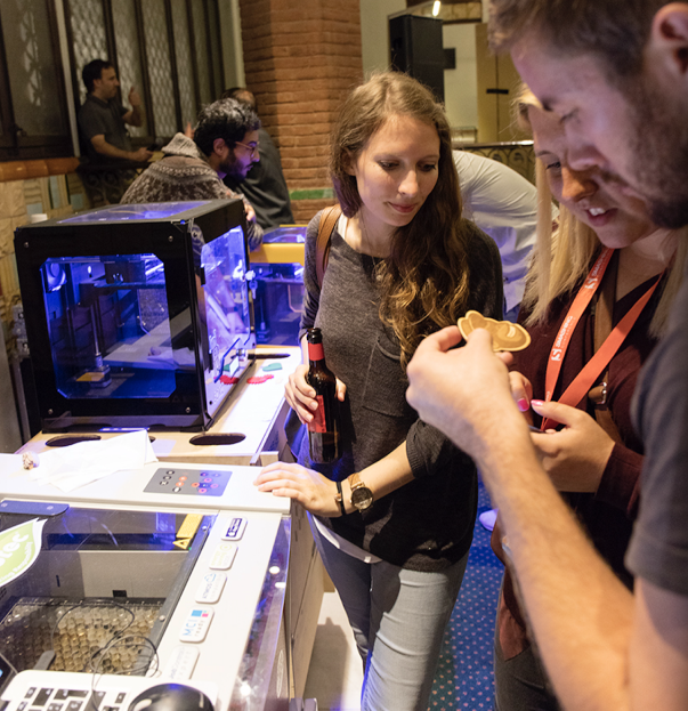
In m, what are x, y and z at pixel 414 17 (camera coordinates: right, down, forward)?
(0.48, -2.31, 4.26)

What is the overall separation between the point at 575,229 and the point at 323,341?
595 mm

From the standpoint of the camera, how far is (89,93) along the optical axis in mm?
4457

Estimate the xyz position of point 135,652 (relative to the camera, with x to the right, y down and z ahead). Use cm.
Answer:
(-29, 41, 87)

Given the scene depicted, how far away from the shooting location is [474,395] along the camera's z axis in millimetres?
692

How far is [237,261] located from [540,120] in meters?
1.39

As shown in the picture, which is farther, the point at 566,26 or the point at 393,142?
the point at 393,142

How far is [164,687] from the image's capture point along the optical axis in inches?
30.8

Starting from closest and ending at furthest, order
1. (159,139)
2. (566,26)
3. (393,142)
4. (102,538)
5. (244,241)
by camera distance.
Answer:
1. (566,26)
2. (102,538)
3. (393,142)
4. (244,241)
5. (159,139)

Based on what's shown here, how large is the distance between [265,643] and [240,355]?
127 cm

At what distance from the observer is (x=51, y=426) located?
5.72 ft

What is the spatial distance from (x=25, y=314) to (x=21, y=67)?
295 centimetres

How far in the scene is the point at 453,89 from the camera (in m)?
8.05

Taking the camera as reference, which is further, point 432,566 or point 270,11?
point 270,11

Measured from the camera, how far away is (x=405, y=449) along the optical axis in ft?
4.31

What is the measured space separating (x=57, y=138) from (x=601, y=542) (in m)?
4.34

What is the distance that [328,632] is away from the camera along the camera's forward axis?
2.26m

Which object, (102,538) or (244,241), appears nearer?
(102,538)

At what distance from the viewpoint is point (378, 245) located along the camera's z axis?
1451 millimetres

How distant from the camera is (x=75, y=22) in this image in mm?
4492

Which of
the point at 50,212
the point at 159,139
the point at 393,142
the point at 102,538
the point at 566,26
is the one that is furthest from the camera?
the point at 159,139

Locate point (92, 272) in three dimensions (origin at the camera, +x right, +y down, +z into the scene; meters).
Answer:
(-0.69, -0.23, 1.71)

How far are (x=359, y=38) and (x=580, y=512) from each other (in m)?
6.18
